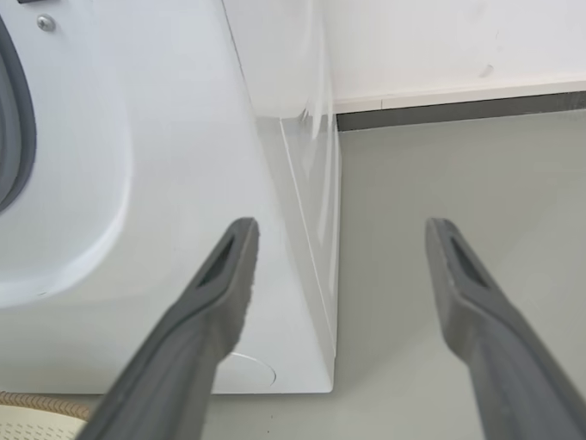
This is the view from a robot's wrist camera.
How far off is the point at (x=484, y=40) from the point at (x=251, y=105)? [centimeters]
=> 69.5 centimeters
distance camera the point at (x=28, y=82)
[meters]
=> 0.267 meters
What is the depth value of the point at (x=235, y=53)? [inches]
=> 8.7 inches
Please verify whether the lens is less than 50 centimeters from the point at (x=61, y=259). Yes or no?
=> Yes
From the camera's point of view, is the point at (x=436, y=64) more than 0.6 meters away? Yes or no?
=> Yes
